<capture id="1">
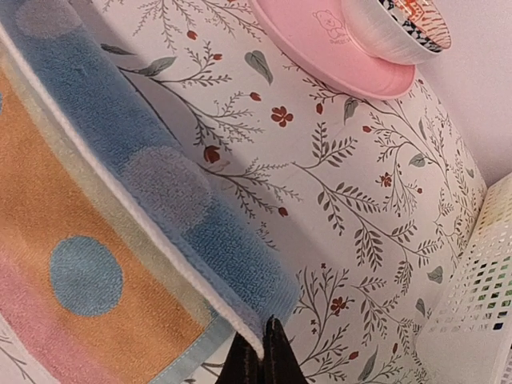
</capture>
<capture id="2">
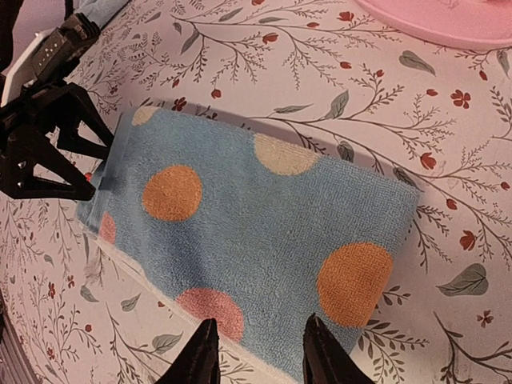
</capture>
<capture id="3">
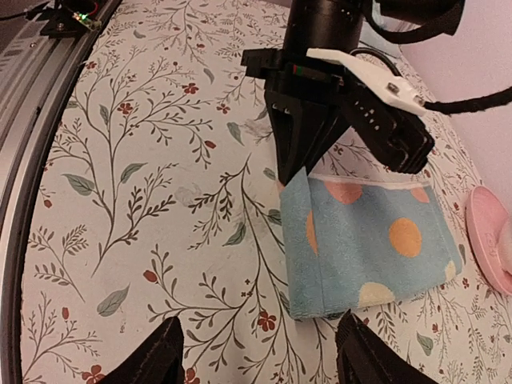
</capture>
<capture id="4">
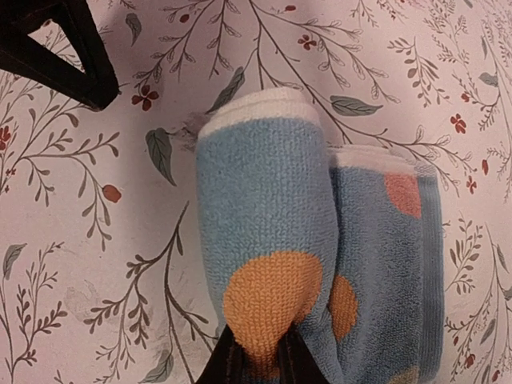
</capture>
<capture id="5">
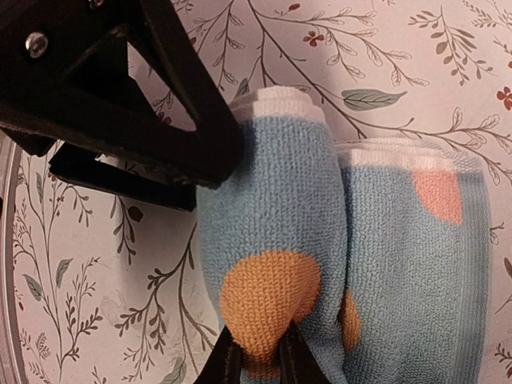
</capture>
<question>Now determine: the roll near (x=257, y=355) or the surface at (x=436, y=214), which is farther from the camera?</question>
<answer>the surface at (x=436, y=214)</answer>
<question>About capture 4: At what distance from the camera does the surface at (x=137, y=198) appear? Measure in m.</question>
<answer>approx. 0.124 m</answer>
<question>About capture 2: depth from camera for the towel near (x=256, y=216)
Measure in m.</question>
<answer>approx. 0.162 m</answer>
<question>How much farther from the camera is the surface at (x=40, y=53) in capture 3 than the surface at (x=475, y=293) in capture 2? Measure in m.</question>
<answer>0.125 m</answer>
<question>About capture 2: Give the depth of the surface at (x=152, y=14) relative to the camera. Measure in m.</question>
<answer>approx. 0.332 m</answer>
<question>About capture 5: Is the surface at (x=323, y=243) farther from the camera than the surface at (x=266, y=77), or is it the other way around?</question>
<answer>the surface at (x=266, y=77)</answer>
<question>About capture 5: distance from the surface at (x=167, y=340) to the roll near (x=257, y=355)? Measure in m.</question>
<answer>approx. 0.078 m</answer>
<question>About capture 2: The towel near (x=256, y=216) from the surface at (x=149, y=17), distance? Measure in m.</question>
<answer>approx. 0.360 m</answer>
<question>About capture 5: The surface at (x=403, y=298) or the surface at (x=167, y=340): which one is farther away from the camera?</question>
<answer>the surface at (x=167, y=340)</answer>
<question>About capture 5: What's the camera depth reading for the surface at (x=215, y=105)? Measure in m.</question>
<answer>approx. 0.073 m</answer>
